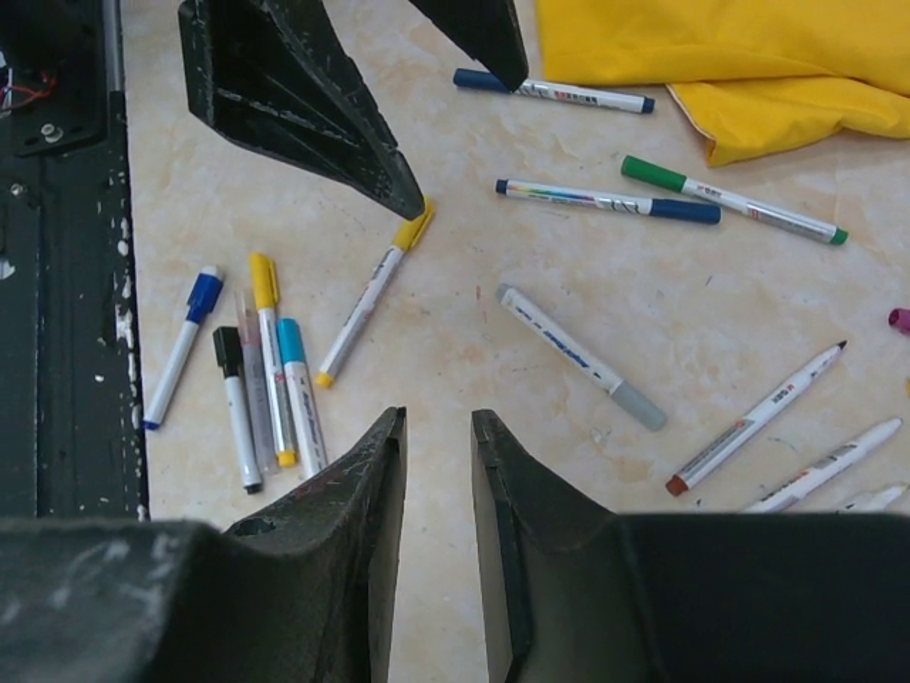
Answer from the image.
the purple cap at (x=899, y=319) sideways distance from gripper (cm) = right 26
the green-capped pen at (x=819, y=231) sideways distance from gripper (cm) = right 23
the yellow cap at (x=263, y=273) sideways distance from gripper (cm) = left 12
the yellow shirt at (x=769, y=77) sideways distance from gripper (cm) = right 21
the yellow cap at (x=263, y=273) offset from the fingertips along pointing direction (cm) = 19
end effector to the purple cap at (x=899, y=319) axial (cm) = 13
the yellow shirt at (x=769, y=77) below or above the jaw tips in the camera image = above
